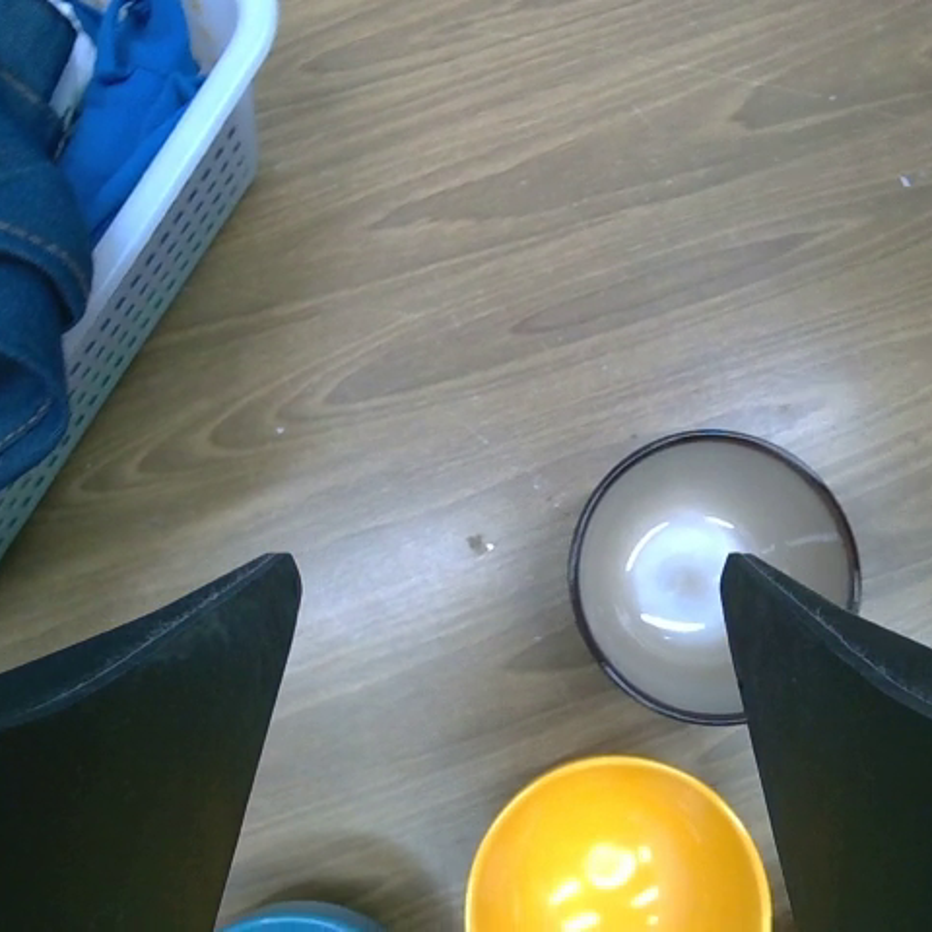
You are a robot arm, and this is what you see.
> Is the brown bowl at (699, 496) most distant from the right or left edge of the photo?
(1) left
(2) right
(1) left
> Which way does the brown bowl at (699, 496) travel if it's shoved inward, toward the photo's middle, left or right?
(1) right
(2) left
(2) left
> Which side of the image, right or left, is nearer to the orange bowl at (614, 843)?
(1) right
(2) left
(1) right
